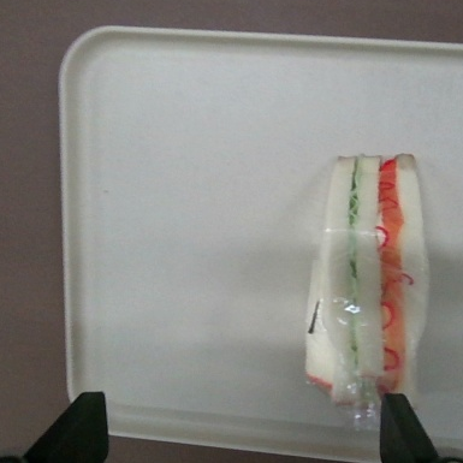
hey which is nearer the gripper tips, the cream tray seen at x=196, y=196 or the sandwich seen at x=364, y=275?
The sandwich.
